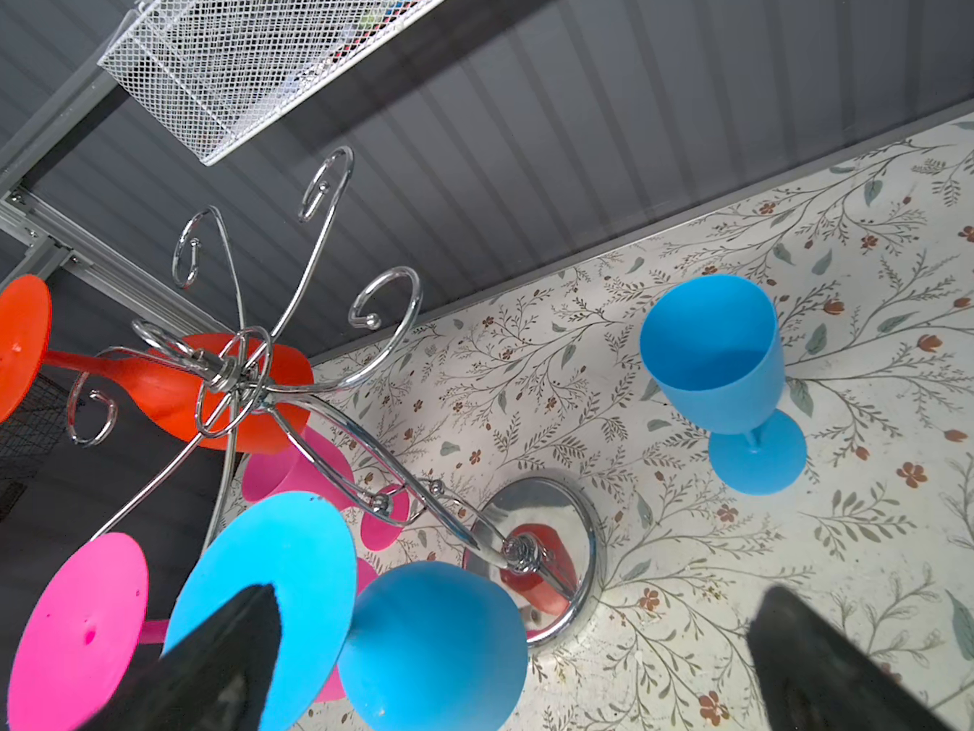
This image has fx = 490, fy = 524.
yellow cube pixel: can't see any yellow cube
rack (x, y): (x=545, y=506)
